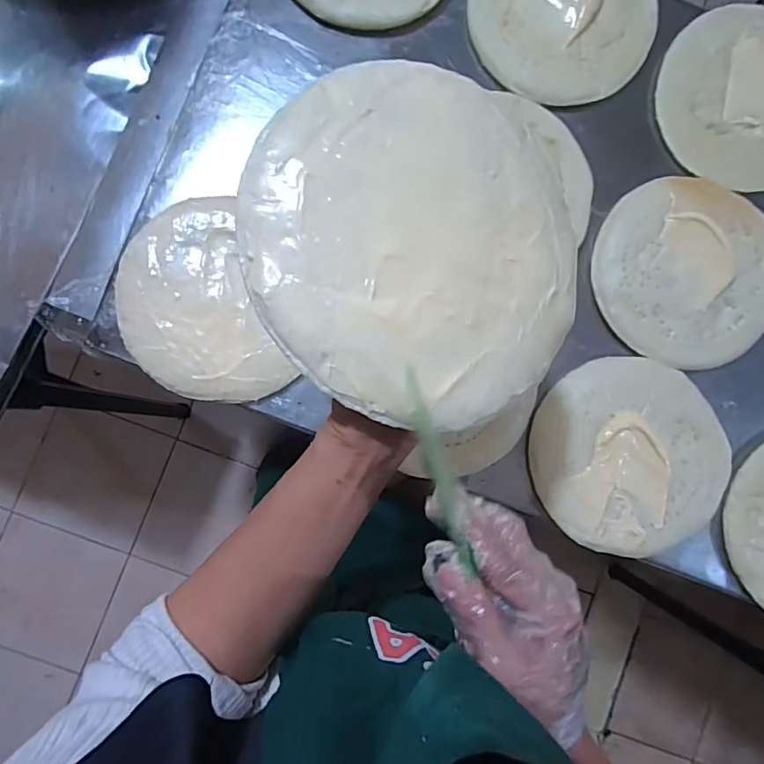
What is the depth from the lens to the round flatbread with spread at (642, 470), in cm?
51.8
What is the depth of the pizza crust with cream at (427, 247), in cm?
26.8
